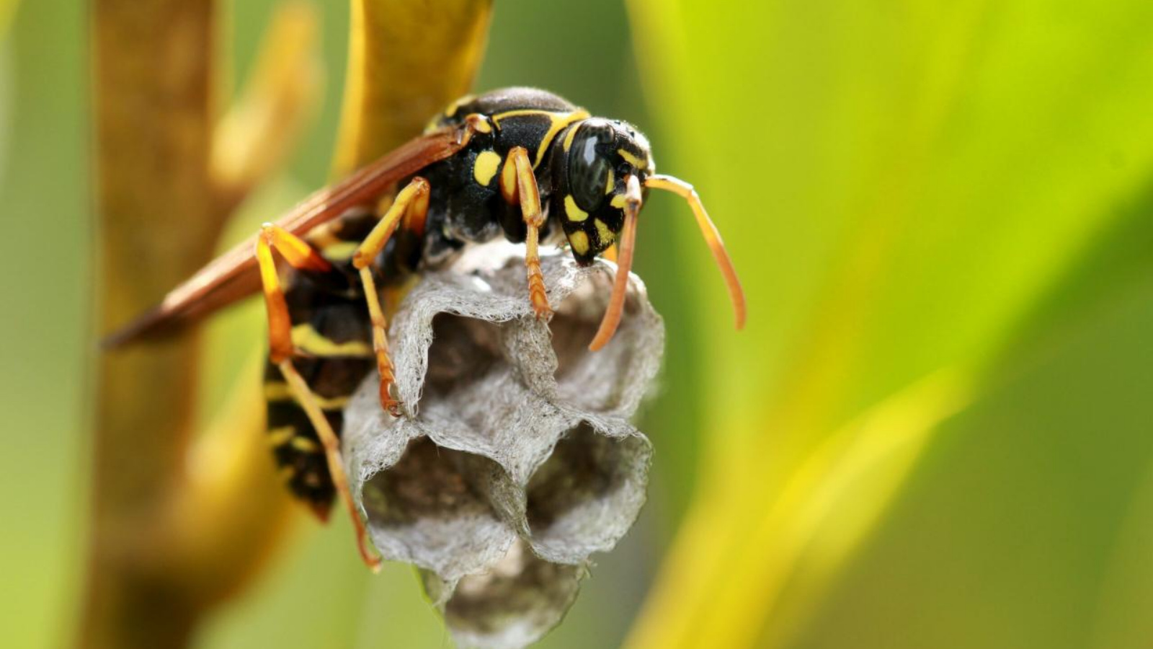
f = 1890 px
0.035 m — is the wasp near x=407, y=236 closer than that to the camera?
nope

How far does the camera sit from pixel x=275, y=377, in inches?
2.2

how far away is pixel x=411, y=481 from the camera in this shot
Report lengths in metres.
0.057

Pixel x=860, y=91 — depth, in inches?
2.2

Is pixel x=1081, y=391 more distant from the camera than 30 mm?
yep

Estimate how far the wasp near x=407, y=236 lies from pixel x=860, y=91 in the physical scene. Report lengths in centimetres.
1.4

